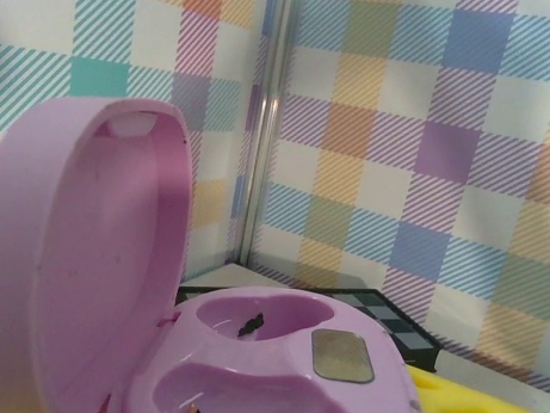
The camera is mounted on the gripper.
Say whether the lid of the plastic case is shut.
No, the lid is standing open.

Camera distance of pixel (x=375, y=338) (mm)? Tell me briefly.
78mm or so.

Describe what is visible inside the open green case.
The open case is pinkish-purple, not green.

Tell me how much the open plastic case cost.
I can't tell the case's price from the photo.

